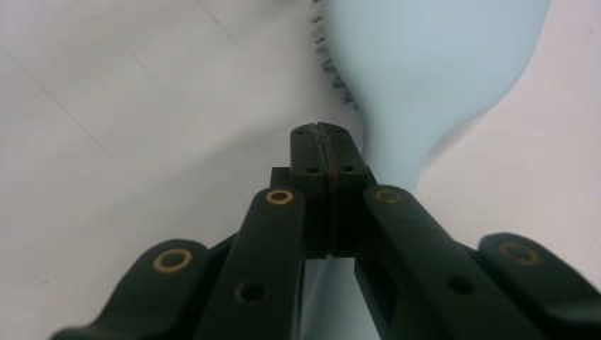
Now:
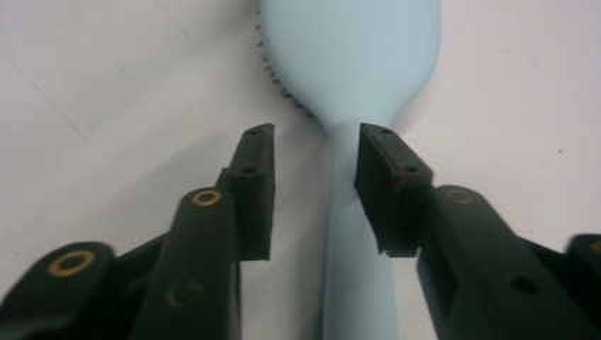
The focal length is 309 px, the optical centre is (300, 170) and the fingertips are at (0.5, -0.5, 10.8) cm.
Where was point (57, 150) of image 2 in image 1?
[76, 165]
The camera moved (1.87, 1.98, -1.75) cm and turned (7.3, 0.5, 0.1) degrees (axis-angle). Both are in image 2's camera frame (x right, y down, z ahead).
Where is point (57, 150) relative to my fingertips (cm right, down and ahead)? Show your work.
Same point in image 1: (76, 165)
Lens distortion: small
With the camera's turn undone = (76, 165) rotated by (-7.3, -0.5, -0.1) degrees = (70, 205)
Shift in y = 205 - 150 = 55 px
Pixels from centre = 205 - 170 = 35 px
Depth = (focal length · move down - pixels from centre · move ahead) / shift = (309 · 1.98 - 35 · (-1.75)) / 55 = (611.82 - (-61.25)) / 55 = 673.07 / 55 = 12.2 cm
Right of the camera = (x - centre x) · depth / focal length = (57 - 300) · 12.2 / 309 = -9.6 cm
Down from the camera = (y - centre y) · depth / focal length = (150 - 170) · 12.2 / 309 = -0.8 cm
From the fingertips = (right, down, depth) - fingertips = (-9.6, -0.8, 12.2) - (0.5, -0.5, 10.8) = (-10.1, -0.3, 1.4) cm
Between the fingers? no
